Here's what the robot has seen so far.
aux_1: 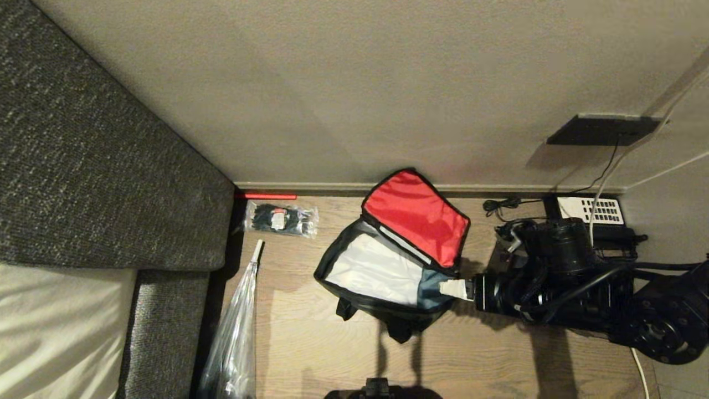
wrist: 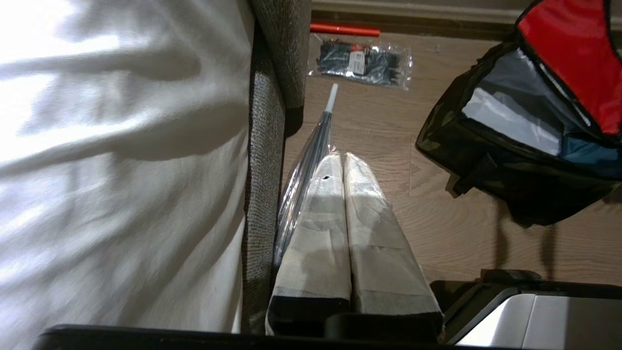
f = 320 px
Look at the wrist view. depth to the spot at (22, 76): 109 millimeters
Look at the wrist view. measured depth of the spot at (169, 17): 165 millimeters
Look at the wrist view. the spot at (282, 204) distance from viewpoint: 653 millimeters
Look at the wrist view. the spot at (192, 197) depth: 195 millimeters
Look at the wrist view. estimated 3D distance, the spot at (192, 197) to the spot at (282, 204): 459 millimeters
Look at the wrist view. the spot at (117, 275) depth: 137 millimeters
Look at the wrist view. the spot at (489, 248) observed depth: 643 millimeters
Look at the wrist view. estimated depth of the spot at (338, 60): 722 millimeters
